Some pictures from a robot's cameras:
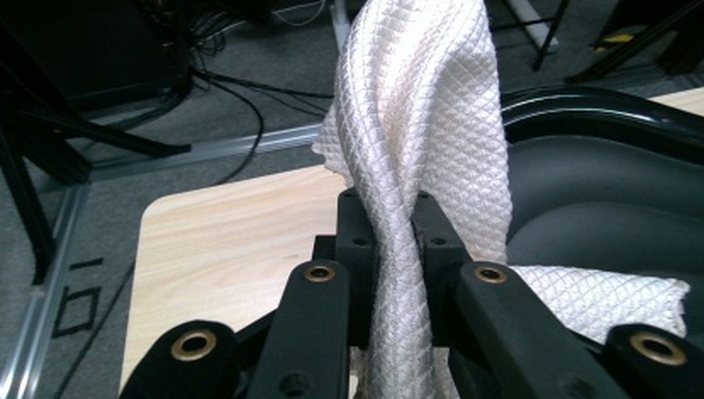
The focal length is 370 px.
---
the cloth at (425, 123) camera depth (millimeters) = 102
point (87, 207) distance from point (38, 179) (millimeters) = 255
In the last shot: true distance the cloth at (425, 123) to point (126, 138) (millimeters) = 1303
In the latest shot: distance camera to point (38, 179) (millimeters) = 1243
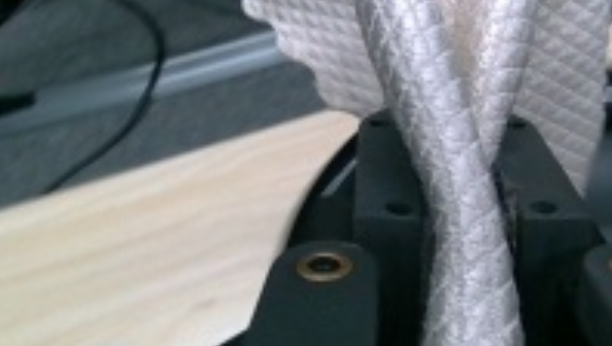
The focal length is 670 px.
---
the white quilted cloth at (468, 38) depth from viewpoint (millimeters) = 98
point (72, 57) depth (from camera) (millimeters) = 1373
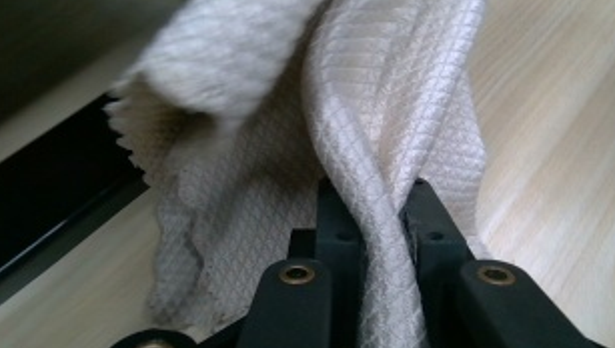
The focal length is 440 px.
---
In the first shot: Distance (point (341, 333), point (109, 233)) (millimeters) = 1290
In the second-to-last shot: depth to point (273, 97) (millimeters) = 1234
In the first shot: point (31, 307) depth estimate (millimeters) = 998
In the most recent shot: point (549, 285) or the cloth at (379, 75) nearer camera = cloth at (379, 75)
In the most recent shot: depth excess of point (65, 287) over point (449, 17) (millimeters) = 24
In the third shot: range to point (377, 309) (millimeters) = 75
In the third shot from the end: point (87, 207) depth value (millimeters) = 1167
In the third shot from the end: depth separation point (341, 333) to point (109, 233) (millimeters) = 1056
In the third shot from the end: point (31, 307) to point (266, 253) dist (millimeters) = 1053
